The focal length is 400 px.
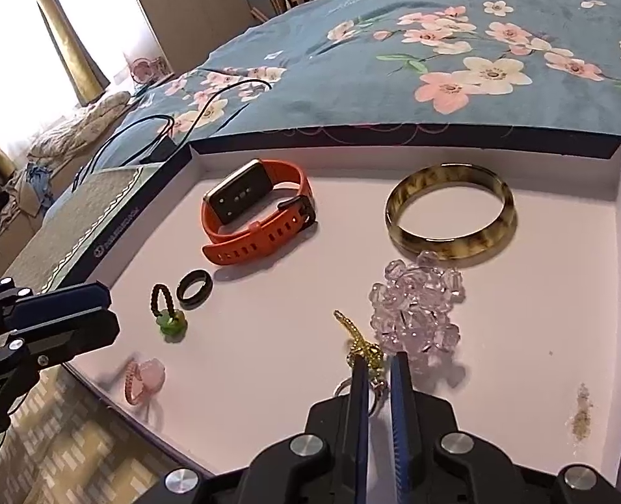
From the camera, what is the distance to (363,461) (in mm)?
77

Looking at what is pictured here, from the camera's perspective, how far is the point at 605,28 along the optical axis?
1.700ft

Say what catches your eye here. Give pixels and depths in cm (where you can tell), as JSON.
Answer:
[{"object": "tortoiseshell bangle", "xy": [450, 216]}, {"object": "clear bead bracelet", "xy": [416, 308]}, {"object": "pink charm", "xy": [144, 378], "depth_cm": 18.0}, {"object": "green pendant", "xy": [172, 326], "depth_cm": 19.5}, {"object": "orange watch", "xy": [253, 211]}]

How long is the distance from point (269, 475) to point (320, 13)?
1243mm

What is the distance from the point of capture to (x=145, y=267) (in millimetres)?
257

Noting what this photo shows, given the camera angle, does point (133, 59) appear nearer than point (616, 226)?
No

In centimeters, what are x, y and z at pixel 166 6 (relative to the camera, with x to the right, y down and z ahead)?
(-96.5, -153.6, 206.1)

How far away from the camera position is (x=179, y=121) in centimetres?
80.1

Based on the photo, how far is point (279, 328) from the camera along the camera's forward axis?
0.580 feet

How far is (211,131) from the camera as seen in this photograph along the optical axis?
0.714 meters

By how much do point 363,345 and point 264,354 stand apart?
0.046 m

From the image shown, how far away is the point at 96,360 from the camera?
0.213 meters

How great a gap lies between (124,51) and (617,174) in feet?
9.562

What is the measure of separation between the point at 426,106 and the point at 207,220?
281 mm

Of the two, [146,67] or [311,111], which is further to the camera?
[146,67]

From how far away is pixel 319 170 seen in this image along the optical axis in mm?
250

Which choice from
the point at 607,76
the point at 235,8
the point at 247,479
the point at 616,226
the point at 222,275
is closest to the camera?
the point at 247,479

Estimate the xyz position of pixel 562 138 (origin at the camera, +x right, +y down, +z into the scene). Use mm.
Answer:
(118, -57, 159)
